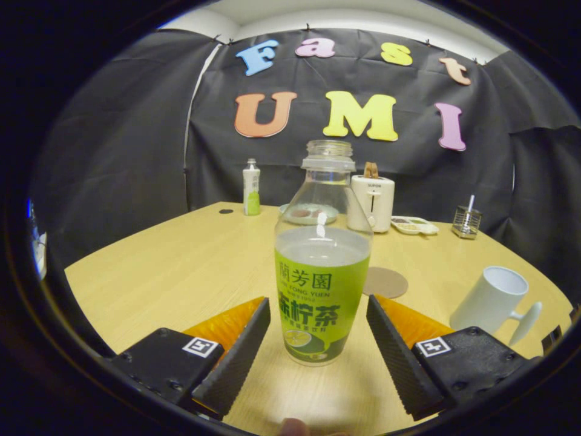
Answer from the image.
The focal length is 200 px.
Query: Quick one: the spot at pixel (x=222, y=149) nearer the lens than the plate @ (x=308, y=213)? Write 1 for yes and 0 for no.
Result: 0
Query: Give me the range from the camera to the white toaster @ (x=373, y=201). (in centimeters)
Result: Looks like 49.7 cm.
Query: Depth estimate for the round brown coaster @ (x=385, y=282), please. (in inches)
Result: 10.5 in or so.
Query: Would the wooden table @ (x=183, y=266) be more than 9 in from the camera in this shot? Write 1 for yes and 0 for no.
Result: 1
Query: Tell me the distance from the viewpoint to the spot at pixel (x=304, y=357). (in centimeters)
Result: I'd estimate 13.1 cm.
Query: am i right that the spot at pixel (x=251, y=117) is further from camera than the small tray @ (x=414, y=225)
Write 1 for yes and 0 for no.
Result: 1
